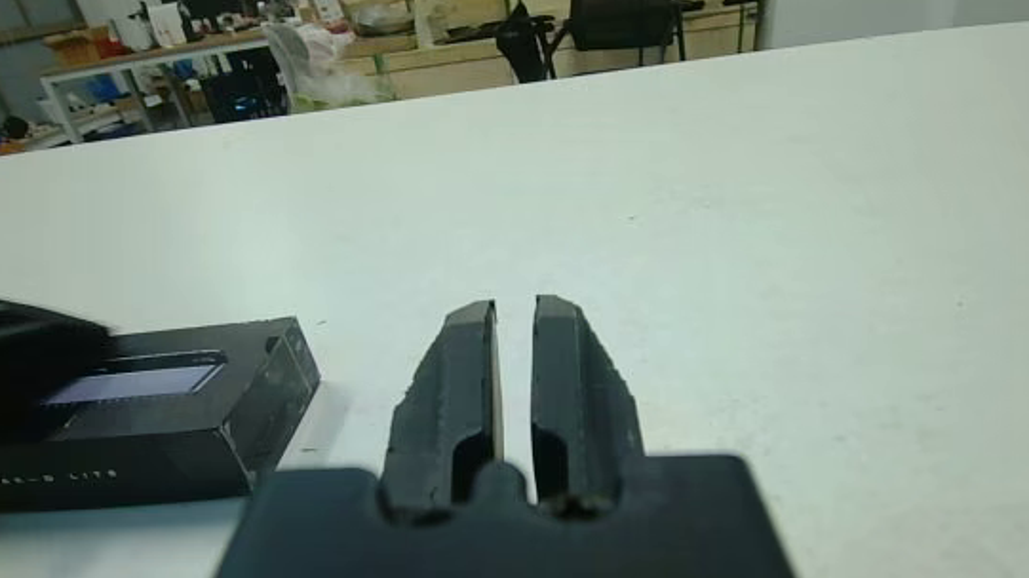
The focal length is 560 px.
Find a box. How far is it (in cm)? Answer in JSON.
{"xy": [189, 413], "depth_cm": 15.2}
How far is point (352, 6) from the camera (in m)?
2.790
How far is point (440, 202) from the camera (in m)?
0.346
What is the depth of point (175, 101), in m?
3.867
